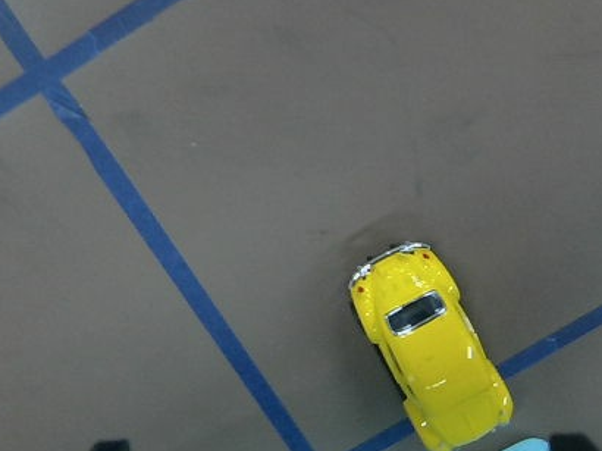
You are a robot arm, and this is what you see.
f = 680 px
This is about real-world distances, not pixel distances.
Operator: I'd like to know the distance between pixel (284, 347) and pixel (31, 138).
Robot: 150 millimeters
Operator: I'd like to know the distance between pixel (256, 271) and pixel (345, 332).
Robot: 55 millimeters
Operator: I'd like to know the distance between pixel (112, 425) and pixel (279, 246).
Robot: 121 millimeters
